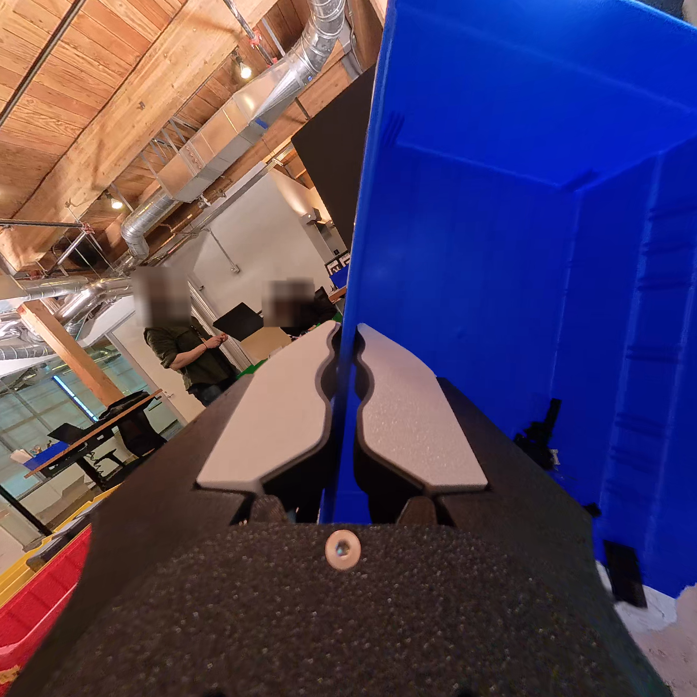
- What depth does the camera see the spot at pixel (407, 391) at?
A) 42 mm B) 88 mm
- B) 88 mm
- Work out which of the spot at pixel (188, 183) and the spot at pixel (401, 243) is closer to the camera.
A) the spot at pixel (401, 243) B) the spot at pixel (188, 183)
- A) the spot at pixel (401, 243)
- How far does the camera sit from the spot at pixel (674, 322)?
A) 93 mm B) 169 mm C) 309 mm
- B) 169 mm
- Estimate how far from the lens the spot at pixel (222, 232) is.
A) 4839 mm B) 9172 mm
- A) 4839 mm
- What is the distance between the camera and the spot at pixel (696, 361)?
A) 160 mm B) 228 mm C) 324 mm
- A) 160 mm
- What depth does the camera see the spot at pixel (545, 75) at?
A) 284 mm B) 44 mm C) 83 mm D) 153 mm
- D) 153 mm
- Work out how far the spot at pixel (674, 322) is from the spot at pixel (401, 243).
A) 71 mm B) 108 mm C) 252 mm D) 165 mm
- D) 165 mm
